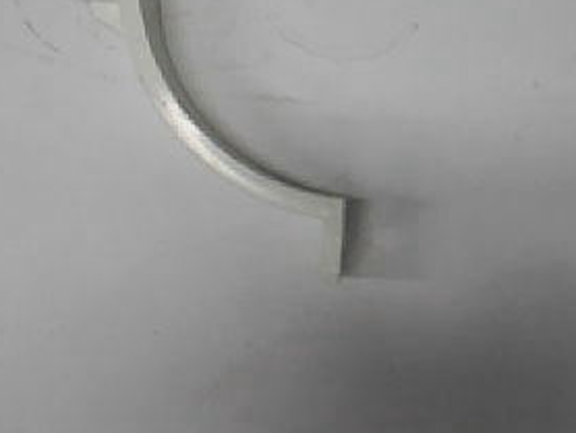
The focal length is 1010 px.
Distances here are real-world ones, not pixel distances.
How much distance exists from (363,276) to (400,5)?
2.87 inches

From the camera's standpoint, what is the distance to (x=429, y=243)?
267 mm

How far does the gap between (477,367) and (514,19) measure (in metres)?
0.092

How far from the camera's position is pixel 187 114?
0.879ft

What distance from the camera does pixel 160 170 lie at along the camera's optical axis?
0.276 m

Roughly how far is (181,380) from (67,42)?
97 mm

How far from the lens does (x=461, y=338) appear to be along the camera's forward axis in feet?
0.874

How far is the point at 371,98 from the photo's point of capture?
26.8 cm

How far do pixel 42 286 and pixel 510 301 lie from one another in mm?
125

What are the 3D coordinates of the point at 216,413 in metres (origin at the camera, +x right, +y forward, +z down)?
(-0.019, 0.275, 0.052)

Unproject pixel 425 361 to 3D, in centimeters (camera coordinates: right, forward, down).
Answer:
(3.6, 26.8, 3.8)

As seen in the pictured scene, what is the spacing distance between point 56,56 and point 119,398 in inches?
3.70

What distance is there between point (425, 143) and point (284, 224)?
0.142ft

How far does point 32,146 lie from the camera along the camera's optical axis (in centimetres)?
28.0

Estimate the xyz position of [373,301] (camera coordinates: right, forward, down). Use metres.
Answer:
(0.023, 0.269, 0.022)

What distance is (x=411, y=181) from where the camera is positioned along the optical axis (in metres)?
0.267

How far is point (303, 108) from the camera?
10.65 inches

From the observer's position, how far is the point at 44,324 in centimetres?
28.0
